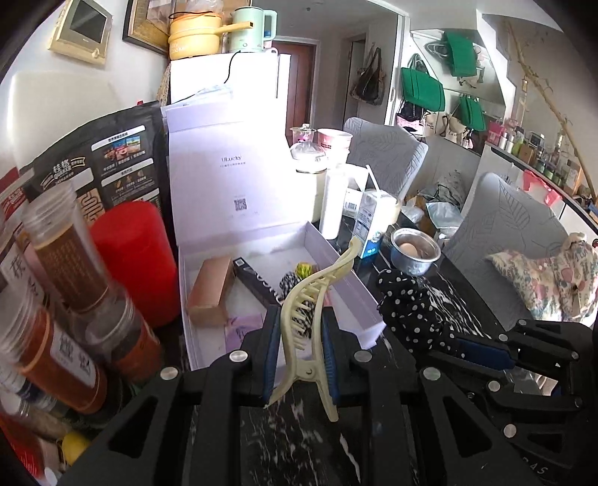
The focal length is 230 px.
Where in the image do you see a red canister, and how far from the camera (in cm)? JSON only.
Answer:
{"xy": [135, 261], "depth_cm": 19.8}

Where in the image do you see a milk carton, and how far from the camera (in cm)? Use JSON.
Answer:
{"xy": [373, 225], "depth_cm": 37.5}

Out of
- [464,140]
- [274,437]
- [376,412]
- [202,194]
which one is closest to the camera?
[376,412]

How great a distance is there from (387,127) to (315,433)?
36.03 inches

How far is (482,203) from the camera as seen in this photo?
47.8 centimetres

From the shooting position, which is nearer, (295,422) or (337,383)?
(337,383)

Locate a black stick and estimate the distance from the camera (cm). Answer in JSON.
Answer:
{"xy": [258, 284], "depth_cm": 31.3}

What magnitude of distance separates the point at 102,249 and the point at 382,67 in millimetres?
2423

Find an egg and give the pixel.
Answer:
(415, 250)

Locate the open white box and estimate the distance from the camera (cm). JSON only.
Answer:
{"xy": [185, 299], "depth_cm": 26.2}

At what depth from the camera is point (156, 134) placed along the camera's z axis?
0.847ft

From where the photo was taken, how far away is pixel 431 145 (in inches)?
72.24

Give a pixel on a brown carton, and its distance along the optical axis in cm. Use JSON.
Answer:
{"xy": [212, 288], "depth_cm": 27.3}

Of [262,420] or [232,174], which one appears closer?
[262,420]

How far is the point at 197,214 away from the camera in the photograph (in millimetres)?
332

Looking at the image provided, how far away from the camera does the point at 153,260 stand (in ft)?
0.72

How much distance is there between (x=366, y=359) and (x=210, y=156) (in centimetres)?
39.0

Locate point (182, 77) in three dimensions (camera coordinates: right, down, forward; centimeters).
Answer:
(-46.9, -71.3, 63.5)

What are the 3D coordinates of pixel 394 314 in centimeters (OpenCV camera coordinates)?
(5.7, 3.6, 12.2)

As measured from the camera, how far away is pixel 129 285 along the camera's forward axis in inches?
7.92

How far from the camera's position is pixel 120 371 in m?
0.16

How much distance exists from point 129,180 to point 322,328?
1.062 feet

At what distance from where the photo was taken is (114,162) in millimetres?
223
